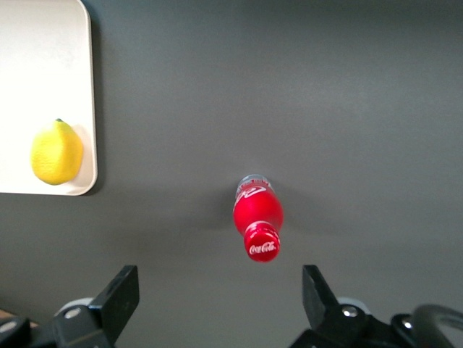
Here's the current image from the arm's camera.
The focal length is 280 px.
### To bring the bottle to the lemon, is the motion to the right or to the left in the image?
A: left
B: right
A

### Which sideways move, left or right, gets the gripper away from the tray @ [88, 109]?
A: right
B: left
A

### gripper goes 0.5 m forward, fingertips past the tray @ [88, 109]?
A: No
B: Yes
B

### Relative to the camera, is the tray @ [88, 109] closer or farther than the bottle?
A: farther
B: closer
A

### quick one: in the image, would the bottle go down or up to get to the lemon?
A: down
B: up
B

### In the frame, which way do you look from the tray @ [88, 109] to find the bottle: down or up?
A: down
B: up
A

